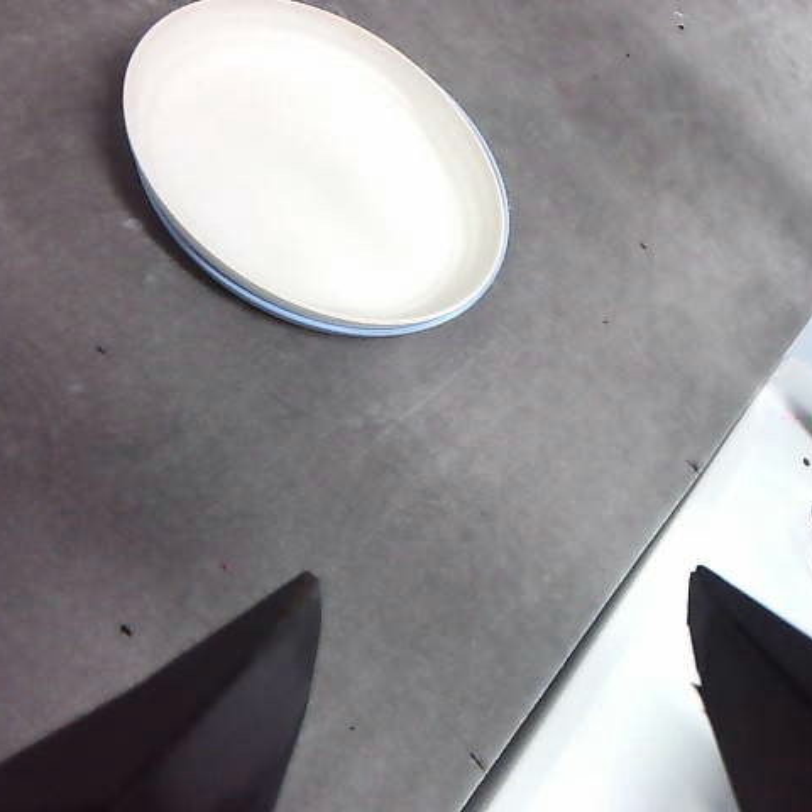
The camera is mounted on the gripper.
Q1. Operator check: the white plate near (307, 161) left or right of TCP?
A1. left

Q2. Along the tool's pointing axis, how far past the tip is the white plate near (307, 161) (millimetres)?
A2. 340

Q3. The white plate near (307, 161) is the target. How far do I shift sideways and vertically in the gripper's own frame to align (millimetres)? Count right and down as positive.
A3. -111, -49

